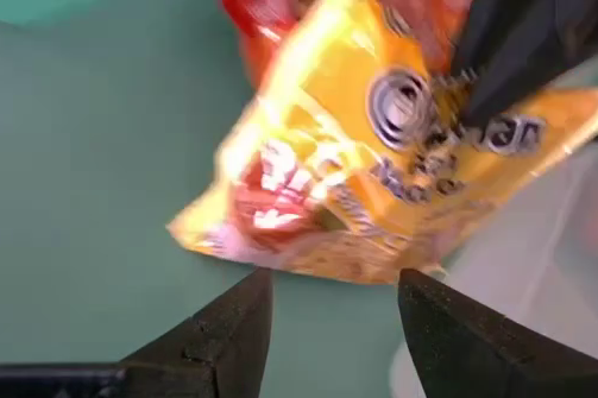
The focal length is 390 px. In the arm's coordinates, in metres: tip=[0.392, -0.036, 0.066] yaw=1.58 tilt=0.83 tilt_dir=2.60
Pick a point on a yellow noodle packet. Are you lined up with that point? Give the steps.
Yellow noodle packet: at (344, 200)
Going straight down, the gripper lands at: (245, 307)
Offset right in the picture ~ 0.005 m
Offset up in the picture ~ 0.028 m
Picture right, in the arm's axes = (cos(yaw), sin(yaw)) = (cos(1.58), sin(1.58)) = (-0.009, 1.000)
Picture up, in the arm's axes = (-sin(yaw), cos(yaw)) = (-1.000, -0.009)
Move = offset right * picture right + offset up * picture up = 0.005 * (-0.009, 1.000) + 0.028 * (-1.000, -0.009) = (-0.028, 0.005) m
Target = tip + move = (0.392, -0.036) + (-0.028, 0.005) = (0.364, -0.031) m
Distance to move = sqrt((-0.028)**2 + 0.005**2) = 0.028 m
Lined up (within 0.02 m)? 0.028 >= 0.02, so no
